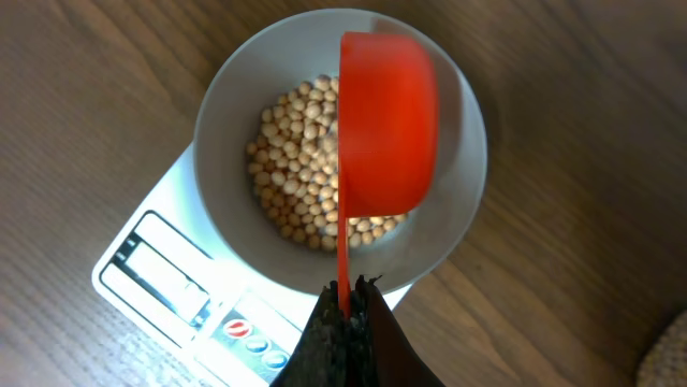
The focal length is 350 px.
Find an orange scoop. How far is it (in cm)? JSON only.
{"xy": [388, 80], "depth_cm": 10.1}
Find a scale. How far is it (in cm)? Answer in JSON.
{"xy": [220, 315], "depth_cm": 20.2}
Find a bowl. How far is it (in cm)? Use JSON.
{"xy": [290, 54], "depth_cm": 15.7}
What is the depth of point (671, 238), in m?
0.231
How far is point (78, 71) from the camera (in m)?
0.222
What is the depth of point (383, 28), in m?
0.146
